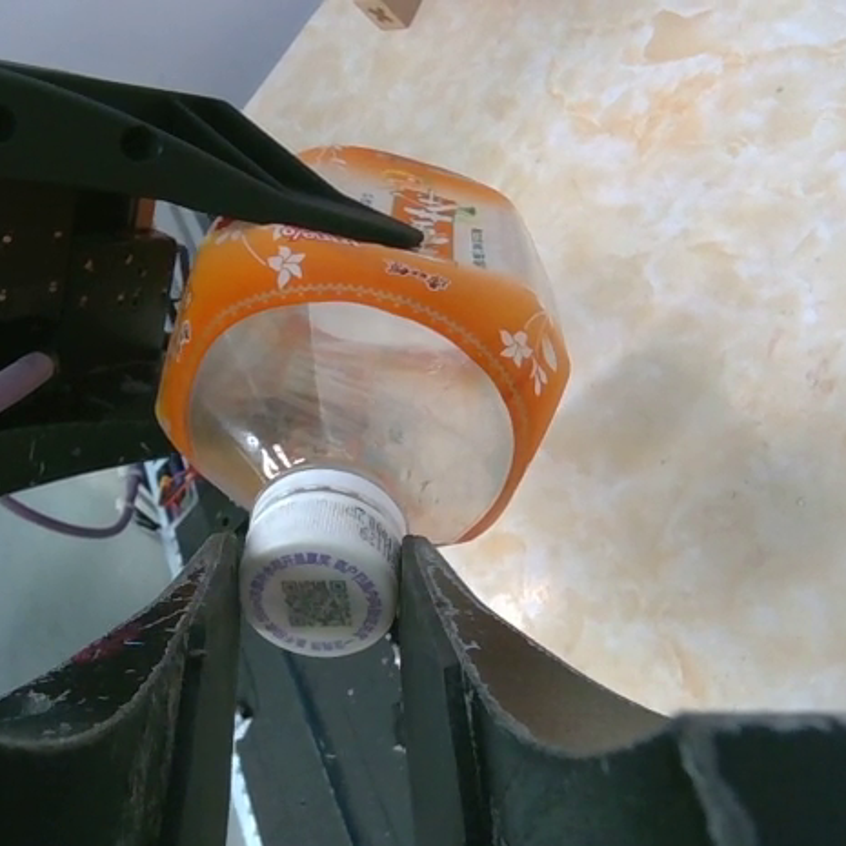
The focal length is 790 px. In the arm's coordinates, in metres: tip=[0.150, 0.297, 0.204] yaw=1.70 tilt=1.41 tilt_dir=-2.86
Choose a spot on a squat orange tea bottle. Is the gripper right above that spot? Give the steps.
Squat orange tea bottle: pixel (370, 364)
Where the gripper would land: (693, 689)
Error right in the picture: about 0.005 m (measured in the arm's xy plane; from this camera angle, the point appears left of the landing spot)
Error up in the picture: about 0.045 m
Picture right, in the arm's axes = (cos(yaw), sin(yaw)) = (cos(1.70), sin(1.70)) = (-0.129, 0.992)
Picture up, in the arm's axes = (-sin(yaw), cos(yaw)) = (-0.992, -0.129)
Move = error right * picture right + error up * picture up = 0.005 * (-0.129, 0.992) + 0.045 * (-0.992, -0.129) = (-0.045, -0.001) m
Target = tip + move = (0.150, 0.297) + (-0.045, -0.001) = (0.105, 0.296) m
Length of the move = sqrt((-0.045)^2 + (-0.001)^2) = 0.045 m
Lined up (within 0.02 m)? 0.045 >= 0.02, so no
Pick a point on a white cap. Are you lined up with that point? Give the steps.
White cap: pixel (326, 519)
Where the gripper would land: (693, 689)
Error right in the picture: about 0.011 m (measured in the arm's xy plane; from this camera angle, the point appears left of the landing spot)
Error up in the picture: about 0.001 m
Picture right, in the arm's axes = (cos(yaw), sin(yaw)) = (cos(1.70), sin(1.70)) = (-0.129, 0.992)
Picture up, in the arm's axes = (-sin(yaw), cos(yaw)) = (-0.992, -0.129)
Move = error right * picture right + error up * picture up = 0.011 * (-0.129, 0.992) + 0.001 * (-0.992, -0.129) = (-0.002, 0.011) m
Target = tip + move = (0.150, 0.297) + (-0.002, 0.011) = (0.148, 0.308) m
Length of the move = sqrt((-0.002)^2 + 0.011^2) = 0.011 m
Lined up (within 0.02 m)? 0.011 < 0.02, so yes
